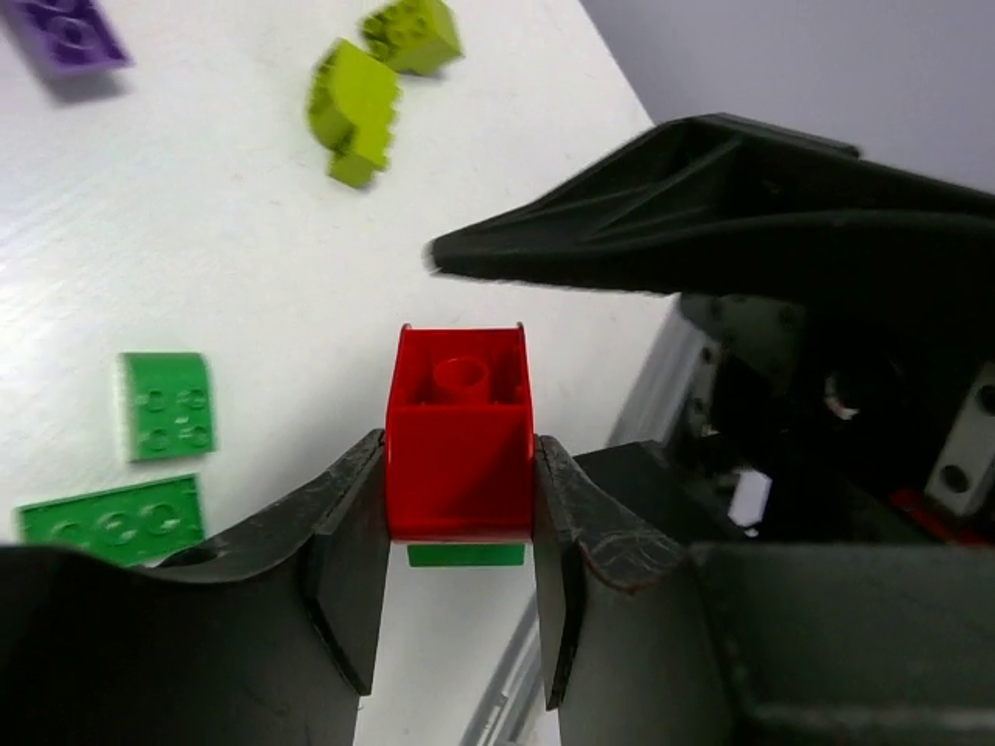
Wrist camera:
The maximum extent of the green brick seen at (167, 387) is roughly 0.045 meters.
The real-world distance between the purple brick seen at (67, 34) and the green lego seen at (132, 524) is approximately 0.206 meters.
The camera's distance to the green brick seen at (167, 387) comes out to 0.256 meters.
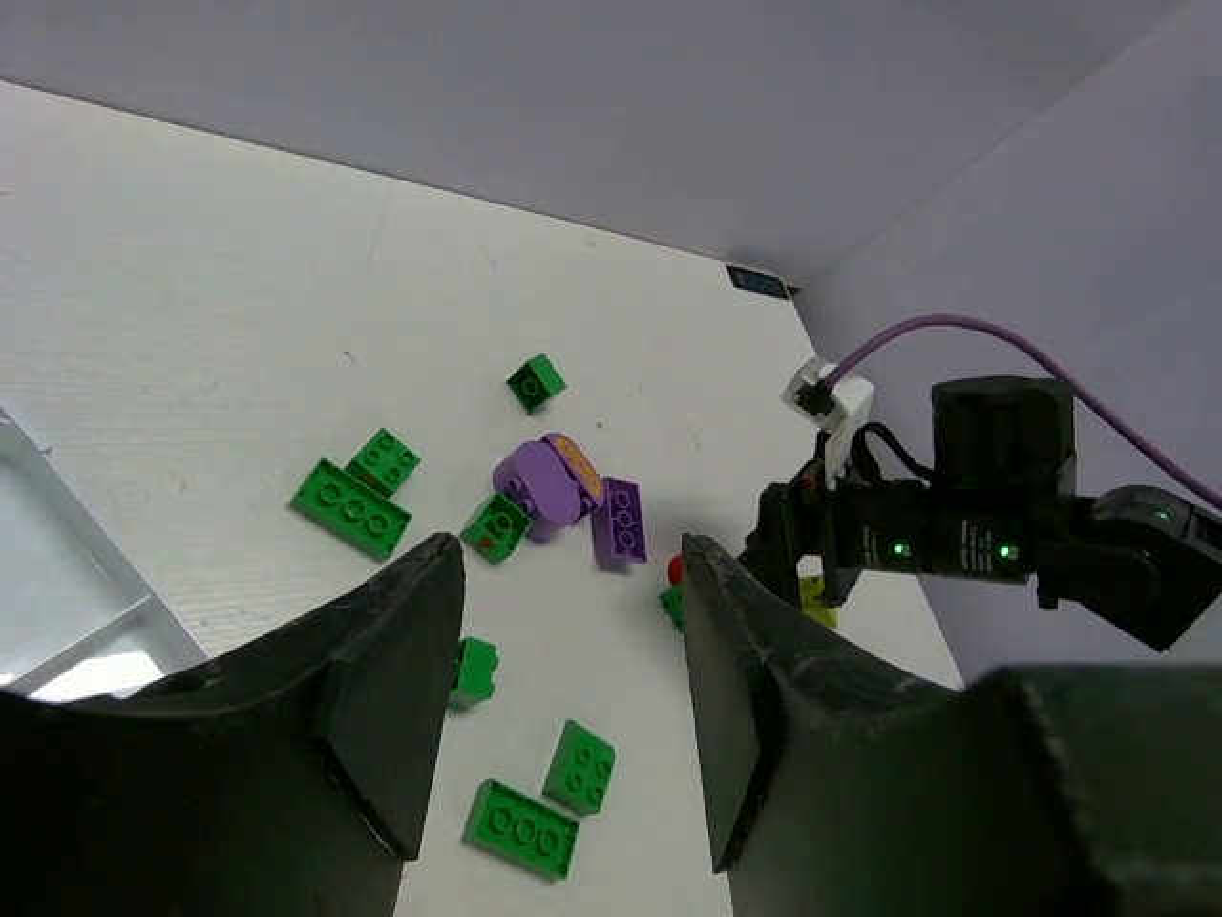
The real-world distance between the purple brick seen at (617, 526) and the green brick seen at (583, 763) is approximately 0.169 meters.
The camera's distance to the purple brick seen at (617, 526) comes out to 0.547 meters.
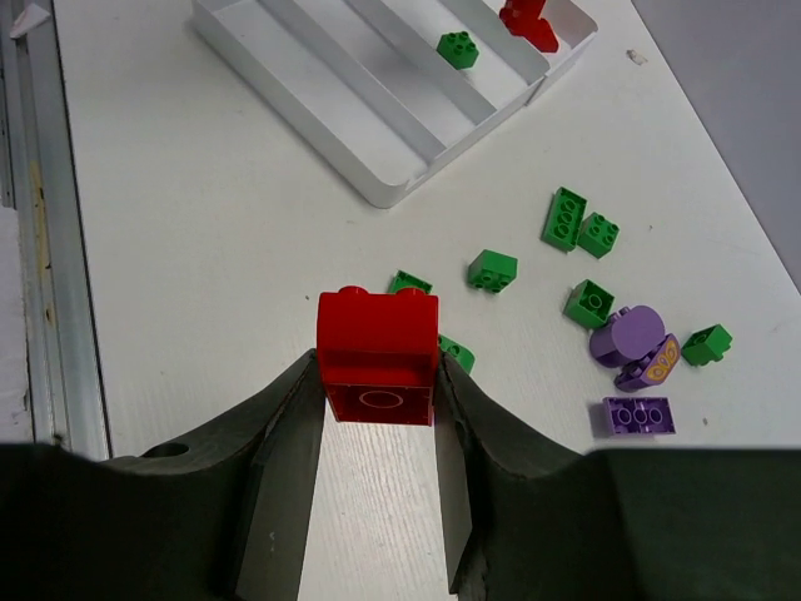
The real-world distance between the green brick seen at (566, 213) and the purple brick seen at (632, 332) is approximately 0.136 meters.
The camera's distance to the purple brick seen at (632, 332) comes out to 0.429 meters.
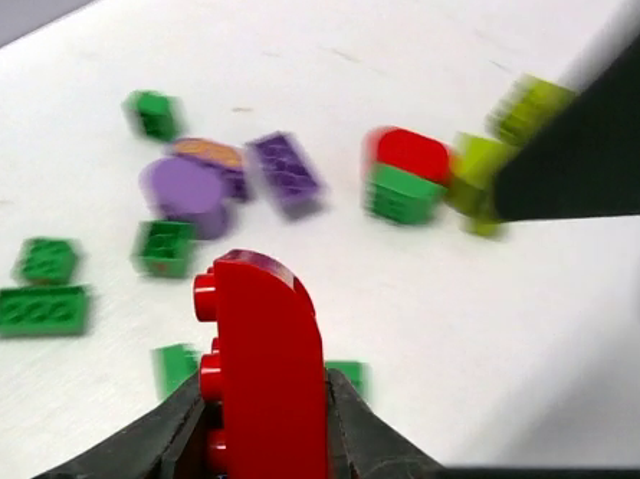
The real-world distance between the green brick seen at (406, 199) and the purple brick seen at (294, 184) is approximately 0.081 meters.
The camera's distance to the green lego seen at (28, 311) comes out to 0.374 meters.
